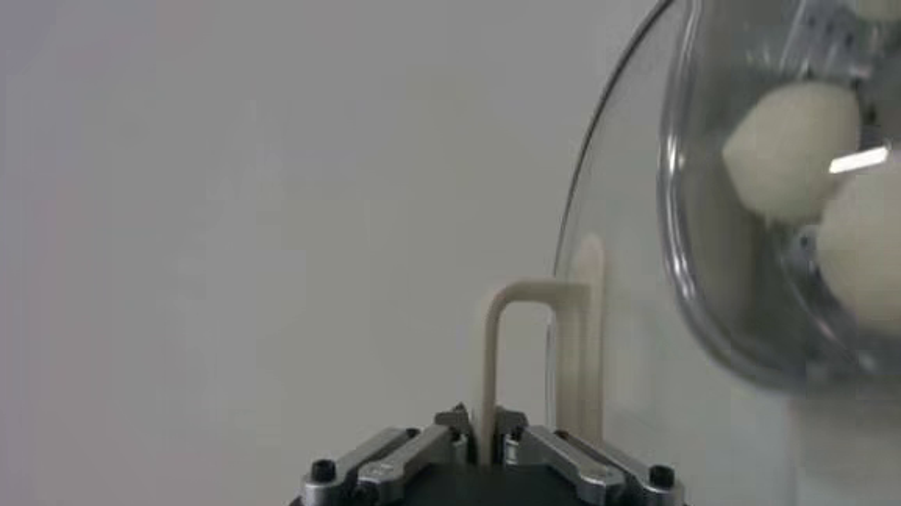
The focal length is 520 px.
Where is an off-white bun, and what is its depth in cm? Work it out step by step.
Position in the image: (801, 127)
Edges: (743, 119), (828, 166)
Size in pixels = √((828 - 743)² + (166 - 119)²) = 97 px
Real size ≈ 5.3 cm
Distance = focal length × real size / size in pixels = 520 × 5.3 / 97 = 28.4 cm
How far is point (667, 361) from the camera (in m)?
0.525
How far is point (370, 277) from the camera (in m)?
0.543
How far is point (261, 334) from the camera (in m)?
0.544
